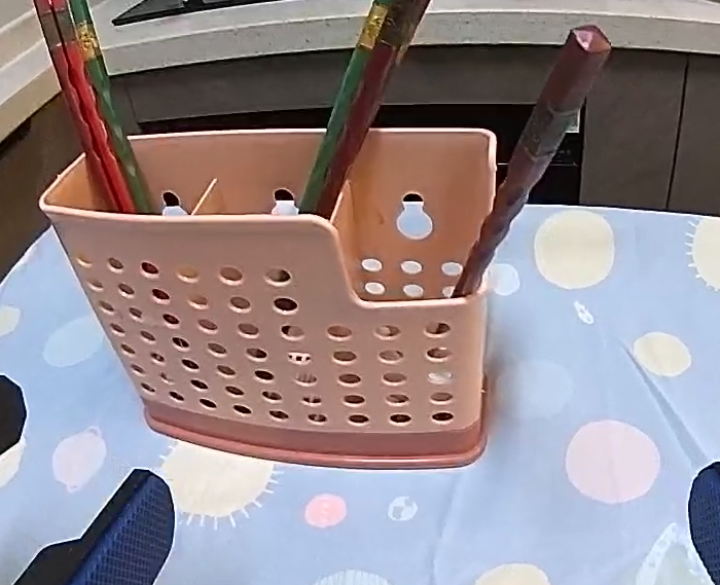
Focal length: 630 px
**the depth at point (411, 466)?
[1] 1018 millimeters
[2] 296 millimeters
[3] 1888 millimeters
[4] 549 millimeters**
[2]

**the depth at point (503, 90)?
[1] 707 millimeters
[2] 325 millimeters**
[1]

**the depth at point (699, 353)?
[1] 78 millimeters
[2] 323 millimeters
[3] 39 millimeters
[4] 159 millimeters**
[2]

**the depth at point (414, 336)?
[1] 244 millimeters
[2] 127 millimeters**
[1]

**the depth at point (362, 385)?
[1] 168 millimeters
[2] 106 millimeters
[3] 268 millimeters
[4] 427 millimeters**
[3]

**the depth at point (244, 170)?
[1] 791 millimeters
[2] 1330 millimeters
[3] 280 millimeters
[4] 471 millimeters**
[3]

